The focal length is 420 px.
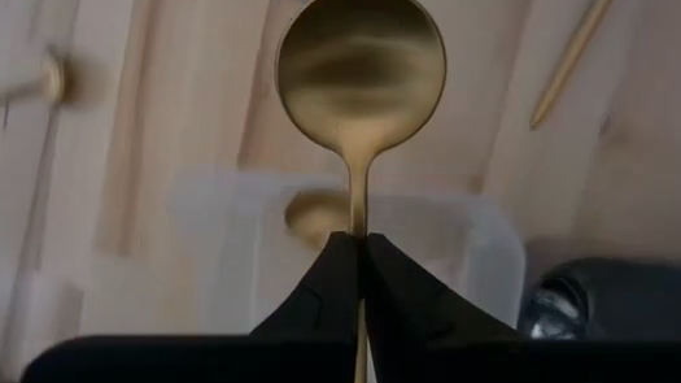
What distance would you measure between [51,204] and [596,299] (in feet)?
1.10

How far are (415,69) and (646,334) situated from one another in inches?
7.54

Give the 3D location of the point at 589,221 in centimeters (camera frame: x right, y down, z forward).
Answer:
(12.9, 1.5, 22.2)

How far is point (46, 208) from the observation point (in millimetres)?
284

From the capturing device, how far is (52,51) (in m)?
0.27

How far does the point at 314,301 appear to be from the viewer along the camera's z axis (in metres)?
0.07

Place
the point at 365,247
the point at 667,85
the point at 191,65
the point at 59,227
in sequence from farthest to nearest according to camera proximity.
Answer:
the point at 59,227 > the point at 191,65 > the point at 667,85 > the point at 365,247

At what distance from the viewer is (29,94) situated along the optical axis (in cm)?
28.0

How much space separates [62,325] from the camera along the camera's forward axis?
28.7 cm

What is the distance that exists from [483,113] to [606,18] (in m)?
0.07

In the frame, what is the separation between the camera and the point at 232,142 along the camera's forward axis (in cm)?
25.5

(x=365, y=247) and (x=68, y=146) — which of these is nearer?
(x=365, y=247)

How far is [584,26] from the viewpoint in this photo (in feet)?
0.71

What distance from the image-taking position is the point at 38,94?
0.28 metres

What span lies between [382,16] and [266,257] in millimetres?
184

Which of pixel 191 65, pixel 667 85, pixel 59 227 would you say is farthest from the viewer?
pixel 59 227

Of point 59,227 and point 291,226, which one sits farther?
point 59,227

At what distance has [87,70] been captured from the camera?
27.0cm

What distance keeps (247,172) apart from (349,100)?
6.28 inches

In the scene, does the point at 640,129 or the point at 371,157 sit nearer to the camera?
the point at 371,157

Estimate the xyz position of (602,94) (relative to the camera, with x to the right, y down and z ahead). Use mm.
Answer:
(133, -50, 217)

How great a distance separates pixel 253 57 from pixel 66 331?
0.23m

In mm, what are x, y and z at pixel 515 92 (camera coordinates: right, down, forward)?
(92, -52, 224)
